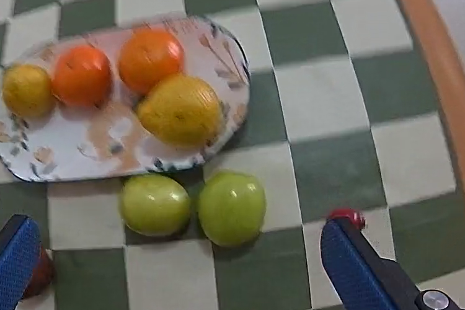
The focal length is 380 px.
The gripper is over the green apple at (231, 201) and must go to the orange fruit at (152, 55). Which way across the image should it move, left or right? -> left
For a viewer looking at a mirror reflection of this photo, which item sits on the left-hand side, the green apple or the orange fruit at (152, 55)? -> the green apple
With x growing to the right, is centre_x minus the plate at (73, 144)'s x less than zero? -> no
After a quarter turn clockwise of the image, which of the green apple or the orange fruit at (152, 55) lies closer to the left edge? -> the green apple
